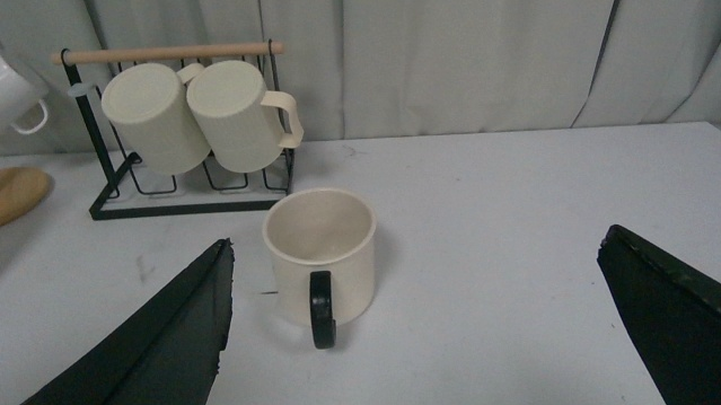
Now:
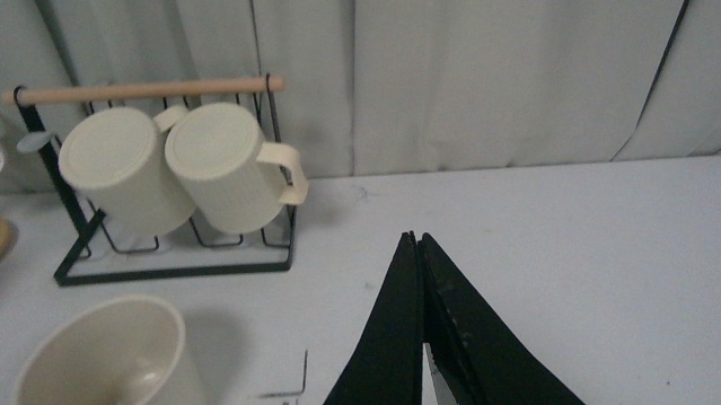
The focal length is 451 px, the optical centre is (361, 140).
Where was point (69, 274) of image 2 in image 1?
[102, 209]
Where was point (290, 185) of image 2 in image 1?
[288, 133]
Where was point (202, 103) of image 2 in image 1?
[216, 62]
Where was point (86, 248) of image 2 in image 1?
[115, 190]
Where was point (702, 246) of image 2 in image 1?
[638, 191]
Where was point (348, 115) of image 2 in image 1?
[338, 82]
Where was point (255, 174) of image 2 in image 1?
[259, 116]
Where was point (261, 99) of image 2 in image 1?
[264, 63]
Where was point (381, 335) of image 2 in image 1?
on the gripper
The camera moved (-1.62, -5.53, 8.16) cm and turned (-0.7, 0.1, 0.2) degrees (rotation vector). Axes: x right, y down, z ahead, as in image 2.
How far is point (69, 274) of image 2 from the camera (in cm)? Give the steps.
In image 1: (102, 209)
Lens distortion: small
Corrected for the turn = (102, 209) rotated by (0.7, -0.1, -0.2) degrees = (102, 204)
Shift in y = 204 - 274 = -70 px
Pixels from centre = 204 - 140 = 64 px
Depth = (focal length * move down - pixels from centre * move ahead) / shift = (451 * (-5.53) - 64 * 8.16) / (-70) = (-2494.03 - 522.24) / (-70) = -3016.27 / (-70) = 43.1 cm
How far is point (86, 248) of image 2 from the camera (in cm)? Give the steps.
In image 1: (115, 190)
Lens distortion: small
Corrected for the turn = (115, 190) rotated by (0.7, -0.1, -0.2) degrees = (114, 185)
Shift in y = 185 - 248 = -63 px
Pixels from centre = 185 - 140 = 45 px
Depth = (focal length * move down - pixels from centre * move ahead) / shift = (451 * (-5.53) - 45 * 8.16) / (-63) = (-2494.03 - 367.2) / (-63) = -2861.23 / (-63) = 45.4 cm
